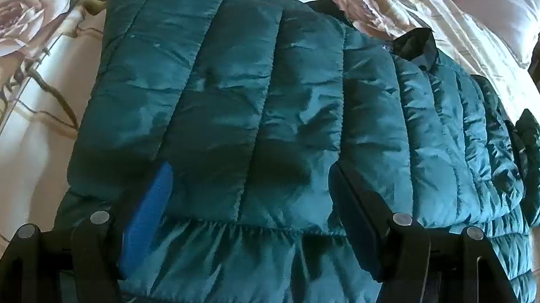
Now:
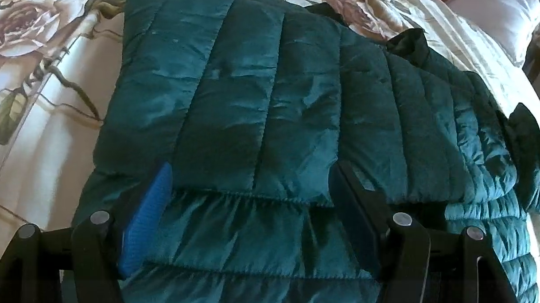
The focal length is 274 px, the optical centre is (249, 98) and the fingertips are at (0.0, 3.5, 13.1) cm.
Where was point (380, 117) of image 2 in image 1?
[386, 134]
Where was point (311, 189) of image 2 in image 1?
[304, 220]
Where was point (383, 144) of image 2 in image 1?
[387, 166]
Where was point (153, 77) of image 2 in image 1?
[128, 88]
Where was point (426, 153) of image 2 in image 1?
[434, 174]
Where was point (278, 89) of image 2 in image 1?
[271, 102]
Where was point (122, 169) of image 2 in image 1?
[95, 191]
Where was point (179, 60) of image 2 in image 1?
[159, 69]
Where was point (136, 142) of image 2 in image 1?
[109, 162]
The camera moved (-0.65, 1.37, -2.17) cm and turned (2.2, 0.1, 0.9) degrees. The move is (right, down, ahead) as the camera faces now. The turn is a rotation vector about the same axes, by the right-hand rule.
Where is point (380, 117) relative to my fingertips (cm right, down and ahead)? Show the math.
Same point in image 1: (386, 134)
Lens distortion: large, but it mostly cancels out here
Corrected for the turn = (386, 134) rotated by (-2.2, -0.1, -0.9) degrees = (387, 143)
Disparity in y = 143 - 117 = 26 px
Pixels from centre = 143 - 98 = 45 px
Depth = (focal length * move down - pixels from centre * move ahead) / disparity = (274 * 1.37 - 45 * (-2.17)) / 26 = (375.38 - (-97.65)) / 26 = 473.03 / 26 = 18.2 cm
Right of the camera ~ 9.5 cm
Down from the camera ~ 1.4 cm
Offset = (right, down, depth) - fingertips = (9.5, 1.4, 18.2) - (0.0, 3.5, 13.1) = (9.5, -2.1, 5.1) cm
Would the fingertips close on that exact spot? no
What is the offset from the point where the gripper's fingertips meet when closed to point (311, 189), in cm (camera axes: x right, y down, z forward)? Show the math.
Same point in image 1: (304, 220)
Lens distortion: too large to triangulate
Depth ~ 14.6 cm
Right of the camera ~ 3.5 cm
Down from the camera ~ 5.2 cm
Offset = (right, down, depth) - fingertips = (3.5, 5.2, 14.6) - (0.0, 3.5, 13.1) = (3.5, 1.7, 1.5) cm
Would the fingertips close on that exact spot? no
